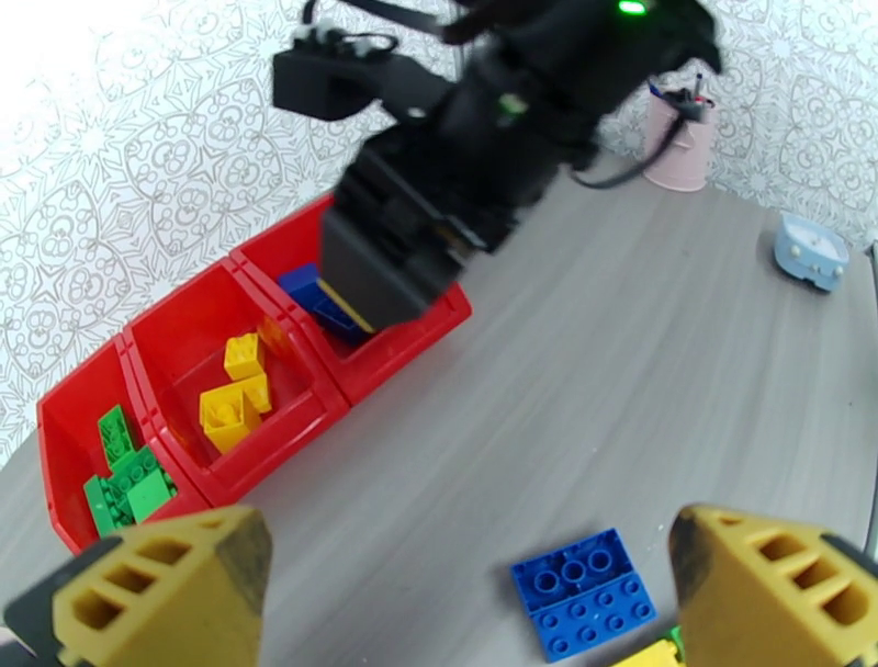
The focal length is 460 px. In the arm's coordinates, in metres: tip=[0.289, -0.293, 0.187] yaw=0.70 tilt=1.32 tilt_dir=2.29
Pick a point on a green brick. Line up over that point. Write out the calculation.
Green brick: pixel (116, 439)
Where the gripper would land: (488, 640)
Error right in the image ≈ -0.303 m
Error up in the image ≈ 0.115 m
Image right, in the arm's axes = (cos(yaw), sin(yaw)) = (cos(0.70), sin(0.70)) = (0.765, 0.644)
Image up, in the arm's axes = (-sin(yaw), cos(yaw)) = (-0.644, 0.765)
Move = error right × image right + error up × image up = -0.303 × (0.765, 0.644) + 0.115 × (-0.644, 0.765) = (-0.306, -0.107) m
Goal = tip + move = (0.289, -0.293) + (-0.306, -0.107) = (-0.017, -0.400) m
Distance to move = √((-0.306)² + (-0.107)²) = 0.324 m
Lined up before moving (within 0.02 m)? 0.324 ≥ 0.02, so no
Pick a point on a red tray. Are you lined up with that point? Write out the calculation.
Red tray: pixel (288, 246)
Where the gripper would land: (488, 640)
Error right in the image ≈ -0.166 m
Error up in the image ≈ 0.306 m
Image right, in the arm's axes = (cos(yaw), sin(yaw)) = (cos(0.70), sin(0.70)) = (0.765, 0.644)
Image up, in the arm's axes = (-sin(yaw), cos(yaw)) = (-0.644, 0.765)
Move = error right × image right + error up × image up = -0.166 × (0.765, 0.644) + 0.306 × (-0.644, 0.765) = (-0.324, 0.127) m
Goal = tip + move = (0.289, -0.293) + (-0.324, 0.127) = (-0.035, -0.166) m
Distance to move = √((-0.324)² + 0.127²) = 0.348 m
Lined up (within 0.02 m)? 0.348 ≥ 0.02, so no
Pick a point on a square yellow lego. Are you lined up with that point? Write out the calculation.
Square yellow lego: pixel (245, 352)
Where the gripper would land: (488, 640)
Error right in the image ≈ -0.191 m
Error up in the image ≈ 0.209 m
Image right, in the arm's axes = (cos(yaw), sin(yaw)) = (cos(0.70), sin(0.70)) = (0.765, 0.644)
Image up, in the arm's axes = (-sin(yaw), cos(yaw)) = (-0.644, 0.765)
Move = error right × image right + error up × image up = -0.191 × (0.765, 0.644) + 0.209 × (-0.644, 0.765) = (-0.281, 0.037) m
Goal = tip + move = (0.289, -0.293) + (-0.281, 0.037) = (0.008, -0.256) m
Distance to move = √((-0.281)² + 0.037²) = 0.283 m
Lined up (within 0.02 m)? 0.283 ≥ 0.02, so no
